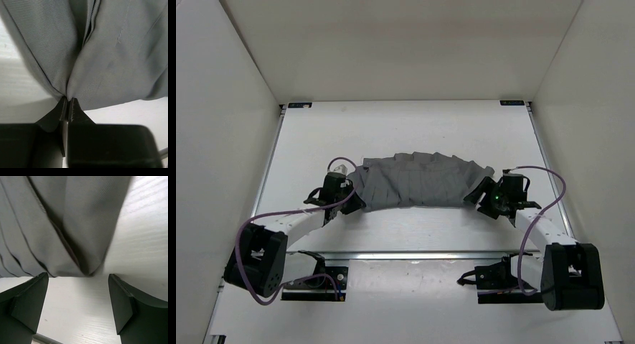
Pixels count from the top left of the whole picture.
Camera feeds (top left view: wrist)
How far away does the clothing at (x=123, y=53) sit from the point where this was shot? Roughly 18.2 centimetres from the viewpoint.
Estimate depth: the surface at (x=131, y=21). The surface at (x=131, y=21) sits about 17.1 centimetres away.
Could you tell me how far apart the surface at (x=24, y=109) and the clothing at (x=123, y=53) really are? Roughly 13.7 centimetres in a straight line.
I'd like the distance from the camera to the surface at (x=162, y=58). Approximately 21.9 centimetres.
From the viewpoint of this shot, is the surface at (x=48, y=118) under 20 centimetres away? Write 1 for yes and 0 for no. 1
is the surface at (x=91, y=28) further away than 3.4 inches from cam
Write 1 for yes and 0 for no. 1
